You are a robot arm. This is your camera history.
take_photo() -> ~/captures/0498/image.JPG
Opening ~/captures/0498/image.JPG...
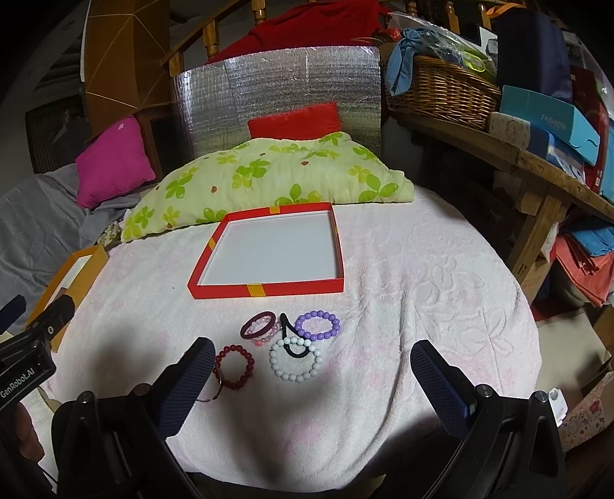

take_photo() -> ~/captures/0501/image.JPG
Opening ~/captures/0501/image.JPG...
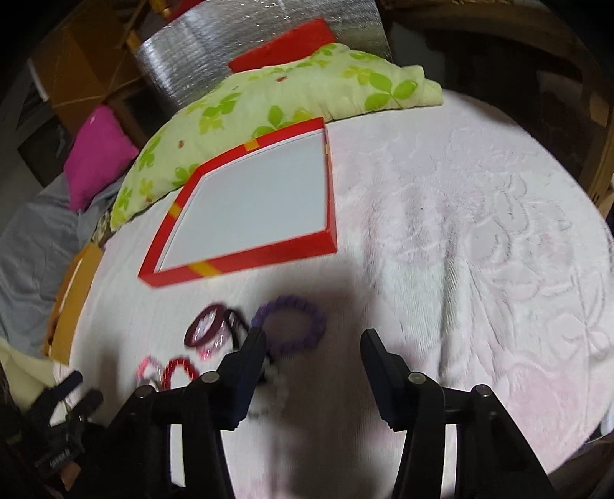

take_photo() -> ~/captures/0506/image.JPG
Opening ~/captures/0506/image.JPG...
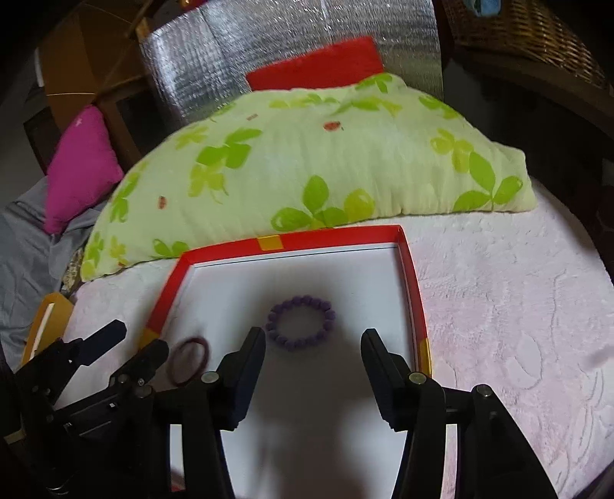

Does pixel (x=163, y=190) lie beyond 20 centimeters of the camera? yes
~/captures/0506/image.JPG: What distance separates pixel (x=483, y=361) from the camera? about 14.6 centimeters
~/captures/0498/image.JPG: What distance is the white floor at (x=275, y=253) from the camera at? about 45.8 centimeters
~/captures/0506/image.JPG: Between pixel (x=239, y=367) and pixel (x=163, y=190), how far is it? about 31.6 centimeters
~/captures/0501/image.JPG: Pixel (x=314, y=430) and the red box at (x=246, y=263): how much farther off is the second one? about 8.6 centimeters
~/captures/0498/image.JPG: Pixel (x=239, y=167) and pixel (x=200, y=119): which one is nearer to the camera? pixel (x=239, y=167)
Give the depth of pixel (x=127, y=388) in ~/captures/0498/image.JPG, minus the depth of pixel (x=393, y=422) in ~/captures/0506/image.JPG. 18.2 centimeters
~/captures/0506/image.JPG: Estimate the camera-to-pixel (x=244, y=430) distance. about 15.0 centimeters
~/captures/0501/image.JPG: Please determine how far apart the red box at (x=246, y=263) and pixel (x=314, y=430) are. about 15.9 centimeters
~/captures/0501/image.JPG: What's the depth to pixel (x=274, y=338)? about 18.2 centimeters
